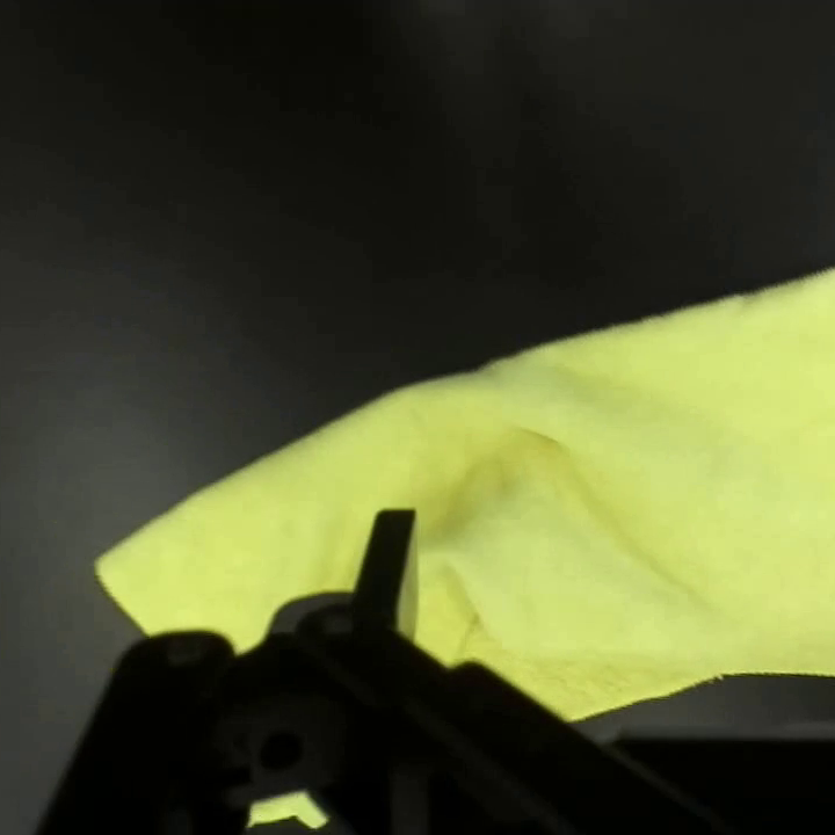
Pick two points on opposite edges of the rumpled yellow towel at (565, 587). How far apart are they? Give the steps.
Actual size ~ 16.0 cm
Edge pixels: (505, 358), (599, 714)
Size in pixels = sqrt((599 - 505)**2 + (714 - 358)**2) = 368 px
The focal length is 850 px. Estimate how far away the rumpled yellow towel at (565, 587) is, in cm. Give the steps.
Distance from the camera = focal length * actual size / size in pixels = 850 * 16.0 / 368 = 37.0 cm
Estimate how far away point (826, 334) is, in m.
0.332
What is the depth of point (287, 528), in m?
0.373
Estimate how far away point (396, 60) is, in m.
0.347
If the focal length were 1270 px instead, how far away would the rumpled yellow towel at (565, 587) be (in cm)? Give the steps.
Distance from the camera = focal length * actual size / size in pixels = 1270 * 16.0 / 368 = 55.2 cm
